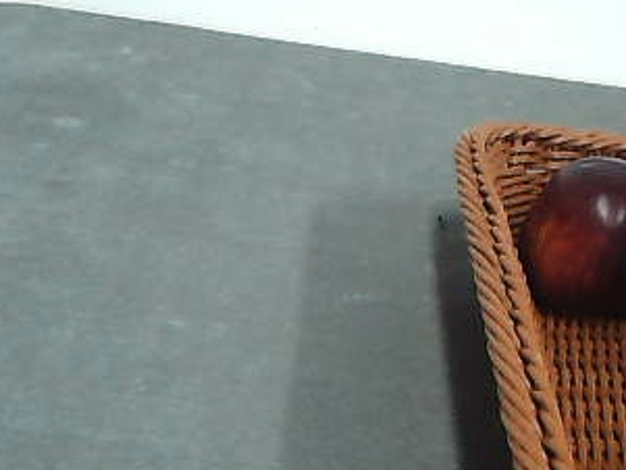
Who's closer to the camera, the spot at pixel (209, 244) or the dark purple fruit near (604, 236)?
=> the dark purple fruit near (604, 236)
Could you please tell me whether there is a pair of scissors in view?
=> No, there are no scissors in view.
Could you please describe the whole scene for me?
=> A brown woven basket sits on a grey surface at the right side of the view, partly cut off by the edge of the photo. Inside it is a shiny, dark reddish-purple round fruit. Shadows fall on the grey surface to the left of the basket, and a bright white area is visible along the top.
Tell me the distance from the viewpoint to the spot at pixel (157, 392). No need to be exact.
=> 0.33 m
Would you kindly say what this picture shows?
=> The picture shows part of a brown wicker basket holding a dark, glossy round fruit on a grey surface.
